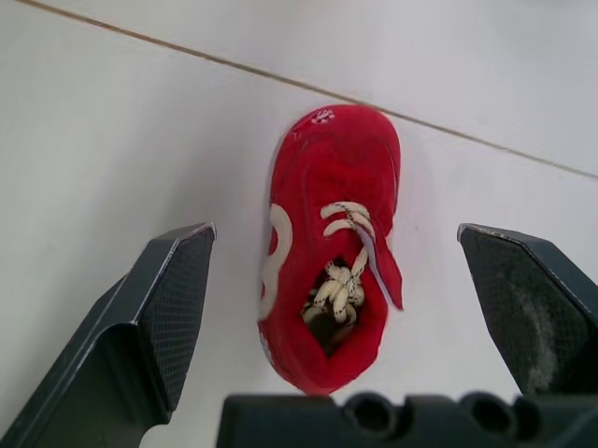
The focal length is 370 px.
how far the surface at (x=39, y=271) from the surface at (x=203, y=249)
Around 12 cm
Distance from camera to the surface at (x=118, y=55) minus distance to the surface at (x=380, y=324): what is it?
Around 4 cm
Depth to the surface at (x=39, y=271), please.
Around 17 cm
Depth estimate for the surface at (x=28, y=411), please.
Around 5 cm
